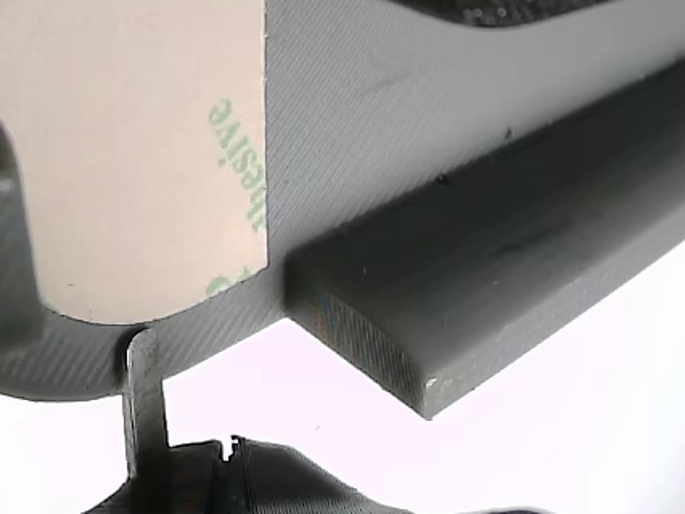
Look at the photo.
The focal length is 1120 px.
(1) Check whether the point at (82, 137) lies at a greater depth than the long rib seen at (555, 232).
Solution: no
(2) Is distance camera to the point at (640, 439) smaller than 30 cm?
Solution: no
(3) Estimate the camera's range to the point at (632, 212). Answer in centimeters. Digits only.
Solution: 12.9
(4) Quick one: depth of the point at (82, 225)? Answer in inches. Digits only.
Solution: 3.6
